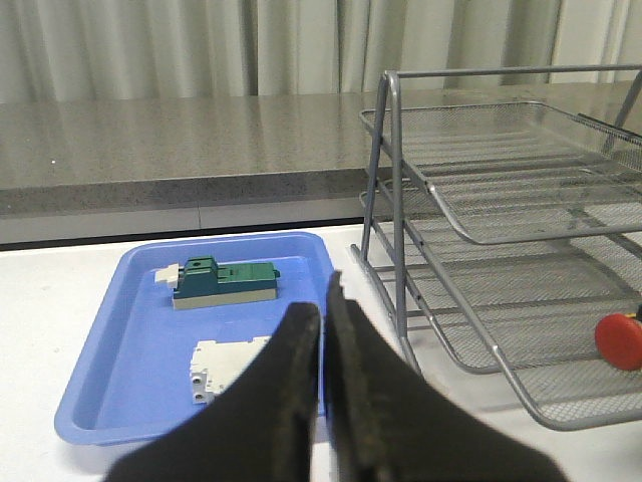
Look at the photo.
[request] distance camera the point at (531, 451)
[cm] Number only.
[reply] 5.8
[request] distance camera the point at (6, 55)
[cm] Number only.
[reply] 114.1
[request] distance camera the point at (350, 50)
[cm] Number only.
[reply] 123.8
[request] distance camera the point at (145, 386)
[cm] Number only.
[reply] 46.3
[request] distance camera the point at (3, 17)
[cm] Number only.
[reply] 110.8
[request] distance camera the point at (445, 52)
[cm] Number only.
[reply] 127.7
